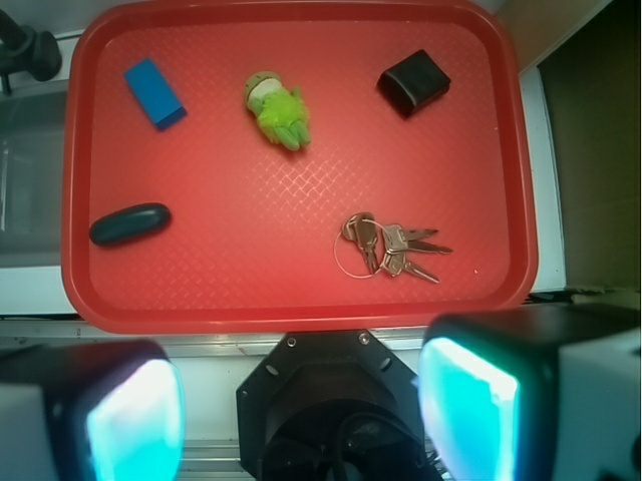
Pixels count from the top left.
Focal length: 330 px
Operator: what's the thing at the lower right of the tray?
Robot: it's a bunch of metal keys on a ring.
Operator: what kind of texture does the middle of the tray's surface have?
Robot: it has a fine raised crisscross pattern.
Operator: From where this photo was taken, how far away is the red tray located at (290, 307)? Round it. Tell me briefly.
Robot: 11 inches or so.
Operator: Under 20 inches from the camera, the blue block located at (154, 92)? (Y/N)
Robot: Y
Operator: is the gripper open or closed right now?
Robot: it's open, with a wide gap between the two fingers.
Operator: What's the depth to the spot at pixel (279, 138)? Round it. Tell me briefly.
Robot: Roughly 10 inches from the viewpoint.
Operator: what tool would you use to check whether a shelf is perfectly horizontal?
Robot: a spirit level
